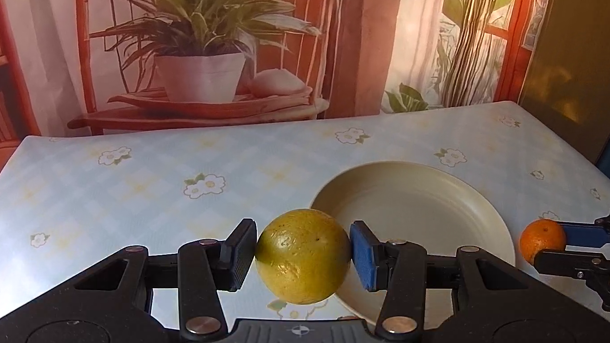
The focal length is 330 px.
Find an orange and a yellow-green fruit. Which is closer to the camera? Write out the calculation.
Orange: pixel (544, 233), depth ≈ 19.2 cm
Yellow-green fruit: pixel (303, 251), depth ≈ 12.8 cm
Comparison: 12.8 < 19.2
Closer: yellow-green fruit
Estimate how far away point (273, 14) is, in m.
0.464
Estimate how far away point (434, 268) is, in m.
0.092
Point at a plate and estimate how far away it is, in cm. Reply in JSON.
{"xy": [418, 203], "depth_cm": 32.9}
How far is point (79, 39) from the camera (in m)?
0.410
